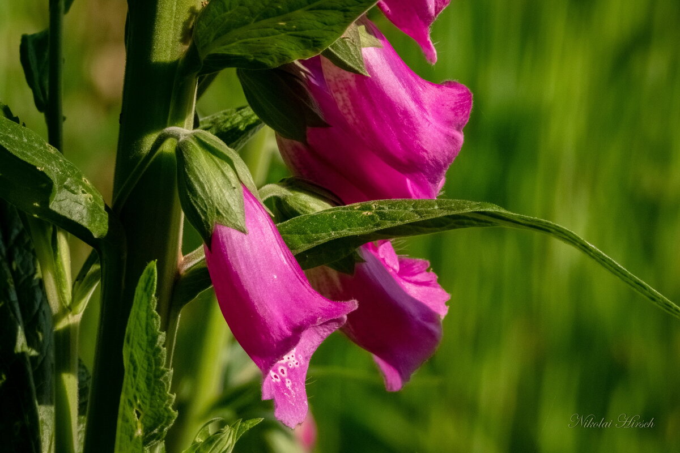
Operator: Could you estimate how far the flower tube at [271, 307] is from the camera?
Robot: 0.233m.
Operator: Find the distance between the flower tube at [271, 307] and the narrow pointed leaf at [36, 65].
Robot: 0.093m.
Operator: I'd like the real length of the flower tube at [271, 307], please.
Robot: 0.044m.
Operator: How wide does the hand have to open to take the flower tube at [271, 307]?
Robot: 0.024m.
